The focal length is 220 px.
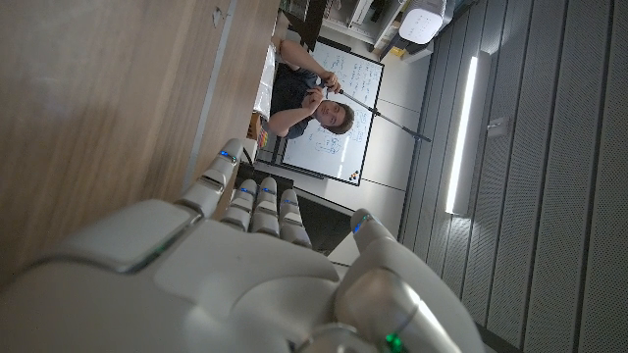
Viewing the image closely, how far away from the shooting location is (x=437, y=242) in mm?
1825

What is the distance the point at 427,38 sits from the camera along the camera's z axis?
1799 millimetres

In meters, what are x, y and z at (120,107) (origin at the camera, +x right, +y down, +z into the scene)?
(-0.109, -0.040, 0.125)

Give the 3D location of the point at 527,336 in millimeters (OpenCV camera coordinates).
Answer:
(1131, 745, 1131)

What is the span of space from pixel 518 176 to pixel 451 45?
4.878ft

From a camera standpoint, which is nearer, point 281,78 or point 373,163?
point 281,78

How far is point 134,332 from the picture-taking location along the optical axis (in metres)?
0.049

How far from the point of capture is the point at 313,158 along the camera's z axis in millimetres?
2007

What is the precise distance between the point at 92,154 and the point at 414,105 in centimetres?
275.6

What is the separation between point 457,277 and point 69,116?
6.603 ft

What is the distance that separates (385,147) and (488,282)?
139.6cm

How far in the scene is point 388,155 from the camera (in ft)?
7.753

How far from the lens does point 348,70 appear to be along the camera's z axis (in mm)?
2048

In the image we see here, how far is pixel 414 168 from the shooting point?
231.3cm

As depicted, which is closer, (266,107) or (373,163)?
(266,107)

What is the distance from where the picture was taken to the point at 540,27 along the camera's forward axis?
4.568 ft

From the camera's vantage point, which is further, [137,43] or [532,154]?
[532,154]
